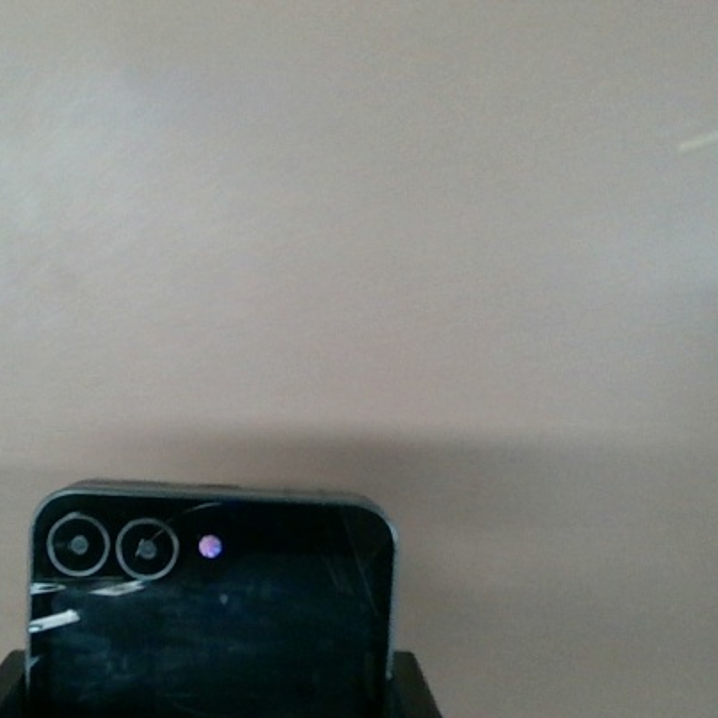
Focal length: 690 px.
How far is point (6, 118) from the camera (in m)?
0.213
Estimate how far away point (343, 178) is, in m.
0.221
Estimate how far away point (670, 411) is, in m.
0.238
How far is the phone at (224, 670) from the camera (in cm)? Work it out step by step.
Physical size ~ 7.3 cm
Edges: (27, 666), (389, 675)
Size in pixels = sqrt((389 - 27)**2 + (675 - 666)**2) = 362 px
Distance = focal length * physical size / size in pixels = 690 * 7.3 / 362 = 13.9 cm
